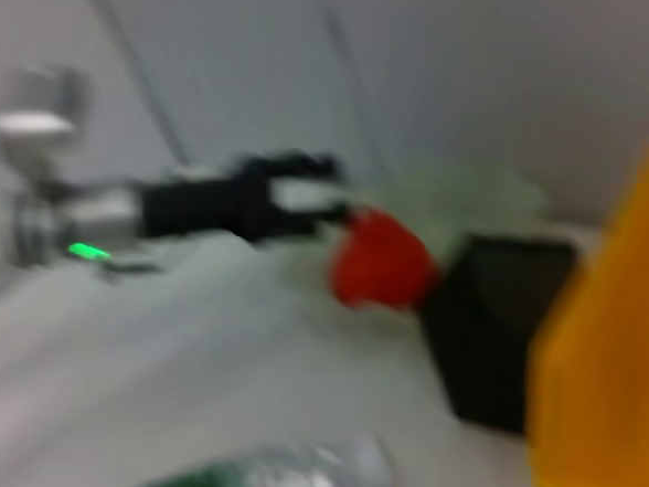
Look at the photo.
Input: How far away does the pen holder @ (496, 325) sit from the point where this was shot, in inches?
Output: 14.3 in
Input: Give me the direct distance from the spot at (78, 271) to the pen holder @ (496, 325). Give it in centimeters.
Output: 67.6 cm
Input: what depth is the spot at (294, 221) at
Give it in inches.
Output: 20.2 in
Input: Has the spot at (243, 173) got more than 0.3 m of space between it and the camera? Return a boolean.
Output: true
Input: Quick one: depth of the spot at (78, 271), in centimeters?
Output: 89.5 cm
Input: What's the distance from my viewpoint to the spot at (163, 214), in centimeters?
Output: 49.6 cm
